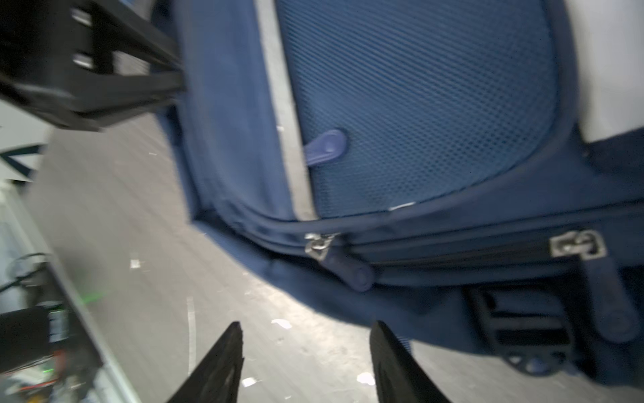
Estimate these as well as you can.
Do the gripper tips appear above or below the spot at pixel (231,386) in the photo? above
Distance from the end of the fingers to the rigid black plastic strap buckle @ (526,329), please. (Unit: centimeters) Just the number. 9.5
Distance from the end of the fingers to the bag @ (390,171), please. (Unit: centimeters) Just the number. 7.2
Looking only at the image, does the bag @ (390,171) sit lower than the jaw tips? no
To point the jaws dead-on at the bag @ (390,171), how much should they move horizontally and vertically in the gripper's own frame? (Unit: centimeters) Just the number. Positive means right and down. [3.5, -5.6]
